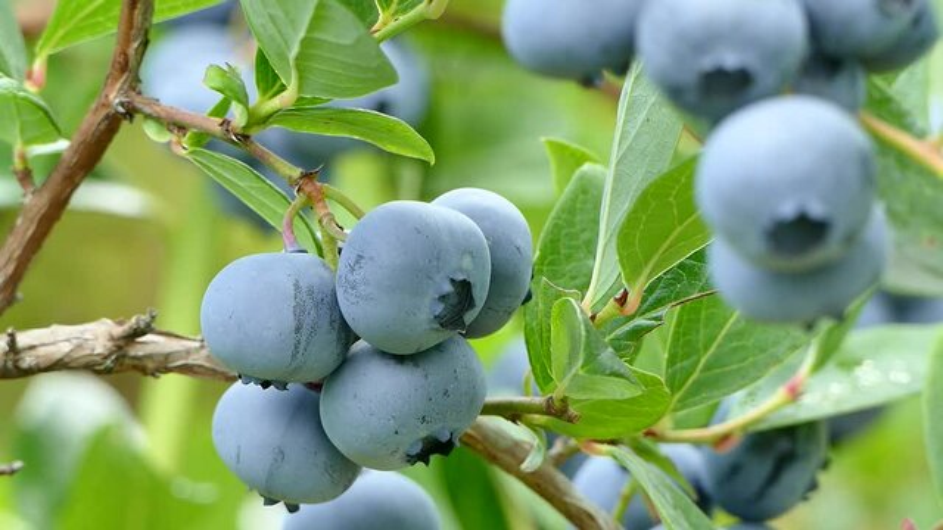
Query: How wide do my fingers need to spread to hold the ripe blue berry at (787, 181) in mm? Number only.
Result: 15
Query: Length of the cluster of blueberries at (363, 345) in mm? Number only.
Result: 42
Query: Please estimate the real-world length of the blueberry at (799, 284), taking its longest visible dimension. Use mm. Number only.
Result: 14
